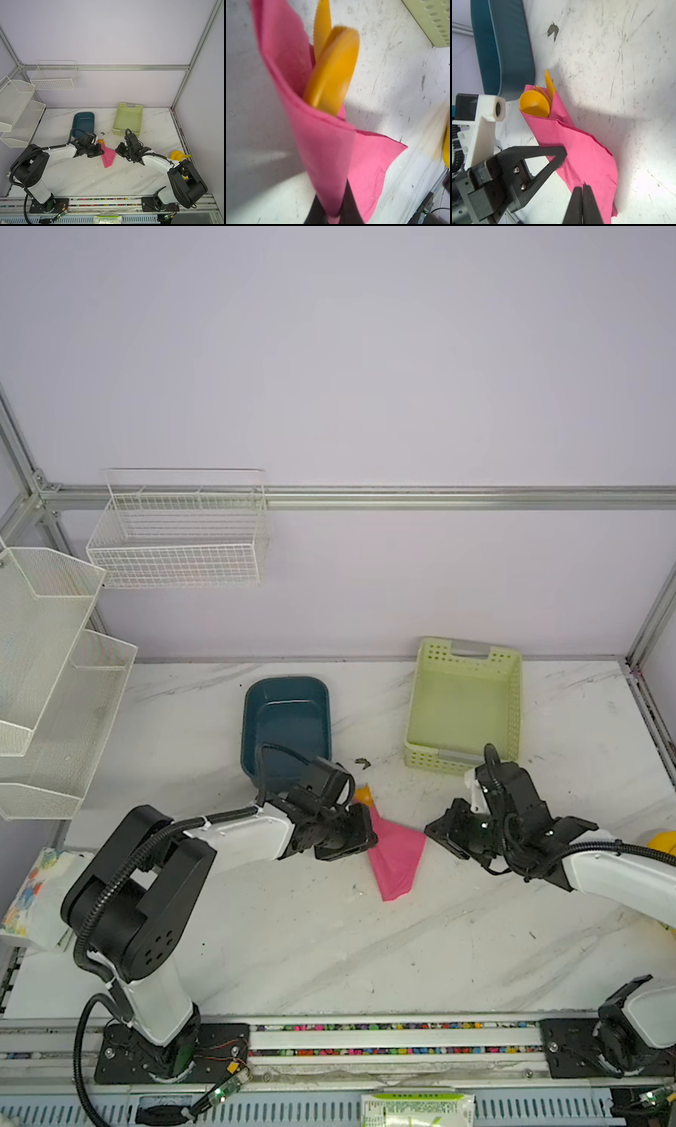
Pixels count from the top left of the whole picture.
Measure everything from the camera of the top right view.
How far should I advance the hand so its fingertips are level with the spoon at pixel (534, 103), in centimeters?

11.0 cm.

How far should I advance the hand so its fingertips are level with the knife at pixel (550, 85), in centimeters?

13.5 cm.

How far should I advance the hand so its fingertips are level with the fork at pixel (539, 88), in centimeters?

11.9 cm.

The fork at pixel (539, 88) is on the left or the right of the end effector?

From what I can see, left.

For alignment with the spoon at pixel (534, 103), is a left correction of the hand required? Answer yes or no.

Yes.

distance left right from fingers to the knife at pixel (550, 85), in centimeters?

4.2 cm left to line up with the knife at pixel (550, 85).

